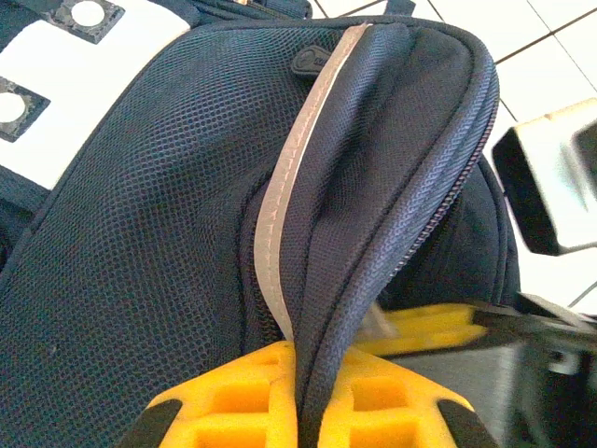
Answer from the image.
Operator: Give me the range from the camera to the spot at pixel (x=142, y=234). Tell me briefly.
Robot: That's 16.0 centimeters.
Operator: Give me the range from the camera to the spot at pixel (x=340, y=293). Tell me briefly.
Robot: 7.1 centimeters.
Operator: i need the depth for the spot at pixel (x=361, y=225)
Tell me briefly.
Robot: 7.6 centimeters, roughly.
